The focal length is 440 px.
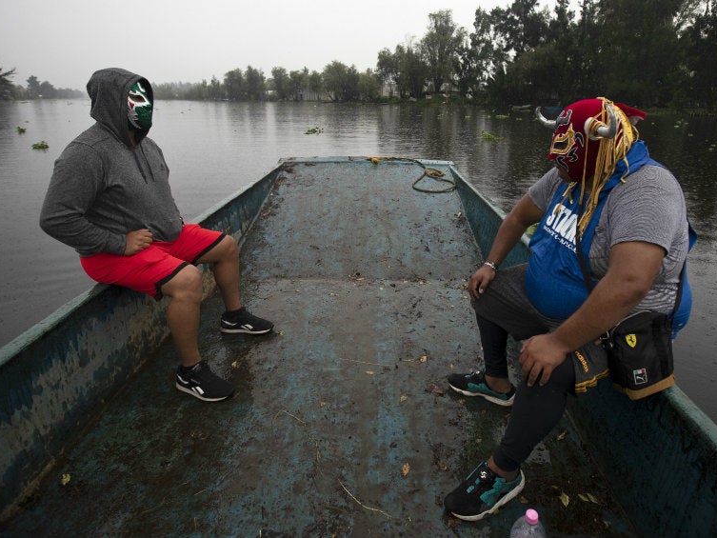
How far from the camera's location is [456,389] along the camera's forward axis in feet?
8.08

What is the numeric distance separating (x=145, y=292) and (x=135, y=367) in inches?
18.6

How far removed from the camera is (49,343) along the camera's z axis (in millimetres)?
2114

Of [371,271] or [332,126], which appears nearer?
[371,271]

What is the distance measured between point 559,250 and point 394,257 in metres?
2.69

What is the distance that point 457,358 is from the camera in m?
2.80

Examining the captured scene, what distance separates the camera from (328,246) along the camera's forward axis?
4.74 meters

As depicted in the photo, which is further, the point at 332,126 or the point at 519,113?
the point at 519,113

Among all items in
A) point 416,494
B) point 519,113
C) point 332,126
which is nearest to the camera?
point 416,494

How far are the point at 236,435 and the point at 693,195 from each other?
13233mm

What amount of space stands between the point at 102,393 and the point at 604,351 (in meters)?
2.51

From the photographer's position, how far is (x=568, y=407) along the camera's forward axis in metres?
2.34

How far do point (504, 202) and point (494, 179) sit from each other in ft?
10.4

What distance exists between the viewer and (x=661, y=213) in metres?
1.36

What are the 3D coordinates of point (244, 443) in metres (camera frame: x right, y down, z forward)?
(-0.55, 0.85, 2.21)

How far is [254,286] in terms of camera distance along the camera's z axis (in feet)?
13.1

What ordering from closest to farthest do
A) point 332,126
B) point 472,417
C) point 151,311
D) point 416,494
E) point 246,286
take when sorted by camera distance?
point 416,494, point 472,417, point 151,311, point 246,286, point 332,126

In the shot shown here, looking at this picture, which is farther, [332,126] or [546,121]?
[332,126]

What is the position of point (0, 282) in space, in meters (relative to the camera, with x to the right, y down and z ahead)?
(-5.16, 0.19, 6.99)

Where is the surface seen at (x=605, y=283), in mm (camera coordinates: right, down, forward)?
(837, 48, 1400)

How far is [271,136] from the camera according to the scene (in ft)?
88.1

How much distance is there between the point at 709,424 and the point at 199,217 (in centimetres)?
380

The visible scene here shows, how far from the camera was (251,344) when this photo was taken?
3.07m
